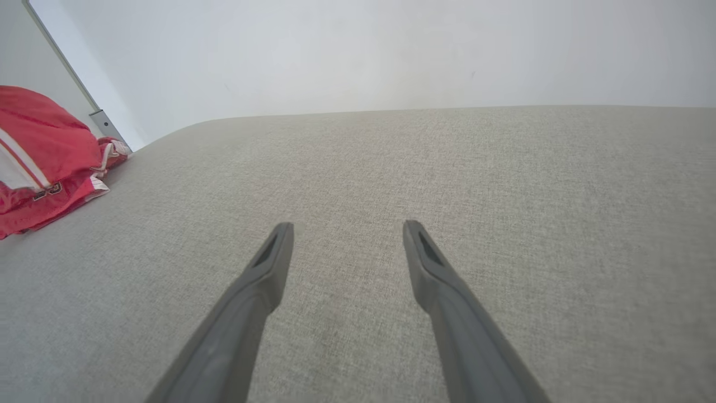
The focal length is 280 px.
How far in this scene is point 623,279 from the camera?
12.9cm

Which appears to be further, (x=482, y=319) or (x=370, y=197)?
(x=370, y=197)

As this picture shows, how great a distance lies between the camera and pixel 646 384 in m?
0.098

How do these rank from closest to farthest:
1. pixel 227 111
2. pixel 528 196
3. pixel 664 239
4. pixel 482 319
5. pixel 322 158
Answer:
pixel 482 319 → pixel 664 239 → pixel 528 196 → pixel 322 158 → pixel 227 111

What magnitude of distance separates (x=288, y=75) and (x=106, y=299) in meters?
0.587

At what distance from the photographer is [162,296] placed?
0.588 feet

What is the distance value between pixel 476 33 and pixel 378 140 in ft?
1.058

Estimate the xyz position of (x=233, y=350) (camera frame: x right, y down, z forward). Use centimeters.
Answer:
(-2.9, 2.9, 6.2)

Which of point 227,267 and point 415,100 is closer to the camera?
point 227,267

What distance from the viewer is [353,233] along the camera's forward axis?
7.34 inches

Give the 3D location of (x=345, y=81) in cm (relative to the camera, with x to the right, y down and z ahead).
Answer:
(-3.1, -30.1, 58.3)

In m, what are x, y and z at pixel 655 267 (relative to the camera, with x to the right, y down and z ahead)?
(0.146, 0.022, 0.129)

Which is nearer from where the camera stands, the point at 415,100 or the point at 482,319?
the point at 482,319

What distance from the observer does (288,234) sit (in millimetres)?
104

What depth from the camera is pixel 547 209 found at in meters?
0.171

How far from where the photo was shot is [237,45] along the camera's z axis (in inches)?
24.67

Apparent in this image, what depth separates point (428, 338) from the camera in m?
0.127

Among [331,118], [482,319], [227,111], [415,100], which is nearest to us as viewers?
[482,319]

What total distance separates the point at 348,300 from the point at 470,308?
0.088 m

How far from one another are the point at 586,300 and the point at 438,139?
190mm

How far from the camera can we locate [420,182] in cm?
21.5

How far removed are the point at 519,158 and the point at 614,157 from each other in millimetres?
66

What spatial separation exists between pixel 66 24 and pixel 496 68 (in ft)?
4.023
